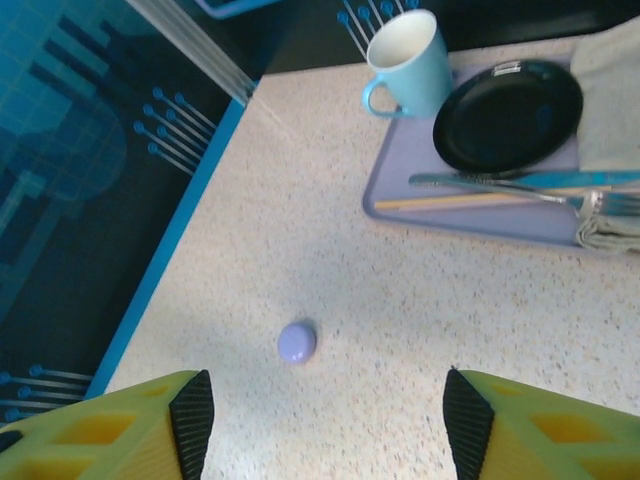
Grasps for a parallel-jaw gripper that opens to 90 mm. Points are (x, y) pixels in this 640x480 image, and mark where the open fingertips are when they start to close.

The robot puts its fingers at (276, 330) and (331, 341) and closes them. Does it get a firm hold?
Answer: Yes

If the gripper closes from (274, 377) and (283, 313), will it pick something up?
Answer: No

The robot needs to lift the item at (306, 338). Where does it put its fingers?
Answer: [[290, 373], [308, 318]]

